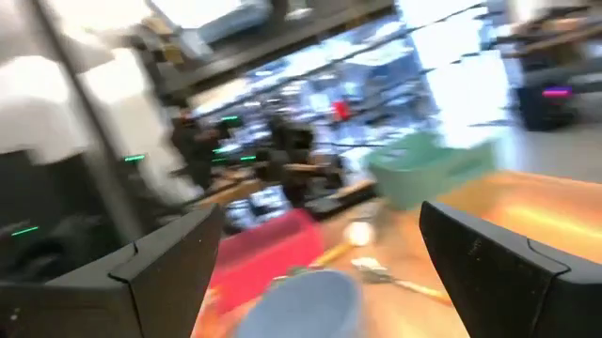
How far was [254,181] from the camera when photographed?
1790 mm

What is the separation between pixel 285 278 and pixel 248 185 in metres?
1.323

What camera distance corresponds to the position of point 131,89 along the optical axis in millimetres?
2563

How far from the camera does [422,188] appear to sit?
49.2cm

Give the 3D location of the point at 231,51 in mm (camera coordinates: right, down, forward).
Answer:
(-903, -1532, 4078)

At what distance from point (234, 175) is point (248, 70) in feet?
8.387

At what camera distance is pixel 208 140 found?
219.4 centimetres

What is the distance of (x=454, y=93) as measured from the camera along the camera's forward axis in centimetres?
421.8

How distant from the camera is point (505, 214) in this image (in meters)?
0.469

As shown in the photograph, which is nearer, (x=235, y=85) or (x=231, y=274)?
(x=231, y=274)

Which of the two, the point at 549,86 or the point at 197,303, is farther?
the point at 549,86

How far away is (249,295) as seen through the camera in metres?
0.538

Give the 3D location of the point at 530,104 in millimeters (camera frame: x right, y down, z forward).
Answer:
(2287, -608, 3011)

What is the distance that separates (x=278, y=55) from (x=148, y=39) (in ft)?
6.112

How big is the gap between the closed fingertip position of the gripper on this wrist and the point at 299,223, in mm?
616

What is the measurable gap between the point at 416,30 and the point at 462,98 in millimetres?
1123

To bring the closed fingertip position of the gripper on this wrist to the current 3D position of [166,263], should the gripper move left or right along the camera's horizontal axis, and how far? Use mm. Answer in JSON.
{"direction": "left", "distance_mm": 41}

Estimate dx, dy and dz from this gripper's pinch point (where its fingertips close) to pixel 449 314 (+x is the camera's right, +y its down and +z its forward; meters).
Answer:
(0.159, 0.149, 0.235)

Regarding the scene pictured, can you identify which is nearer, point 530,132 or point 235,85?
point 530,132

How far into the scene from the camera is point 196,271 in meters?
0.086

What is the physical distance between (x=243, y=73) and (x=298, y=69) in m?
0.778

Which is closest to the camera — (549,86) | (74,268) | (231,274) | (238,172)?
(231,274)

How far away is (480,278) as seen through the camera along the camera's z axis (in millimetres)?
83

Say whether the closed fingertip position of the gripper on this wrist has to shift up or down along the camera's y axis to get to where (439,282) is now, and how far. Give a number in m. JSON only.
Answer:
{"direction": "down", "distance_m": 0.134}

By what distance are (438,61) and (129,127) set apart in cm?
386.6

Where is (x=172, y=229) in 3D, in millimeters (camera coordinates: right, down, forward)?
(-35, 17, 83)

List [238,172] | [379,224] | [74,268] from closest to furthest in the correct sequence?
[379,224] → [74,268] → [238,172]
